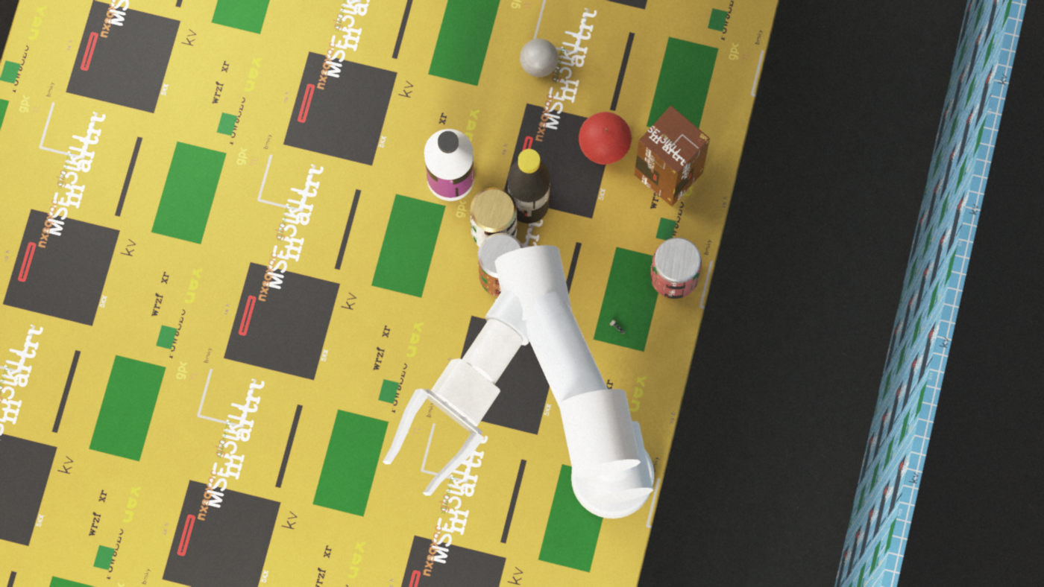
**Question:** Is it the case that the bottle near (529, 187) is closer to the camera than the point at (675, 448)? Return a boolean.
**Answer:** true

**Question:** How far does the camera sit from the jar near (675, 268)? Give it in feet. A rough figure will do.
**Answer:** around 15 feet

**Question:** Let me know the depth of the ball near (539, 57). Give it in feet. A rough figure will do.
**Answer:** around 15 feet

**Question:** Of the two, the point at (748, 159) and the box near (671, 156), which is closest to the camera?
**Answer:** the box near (671, 156)

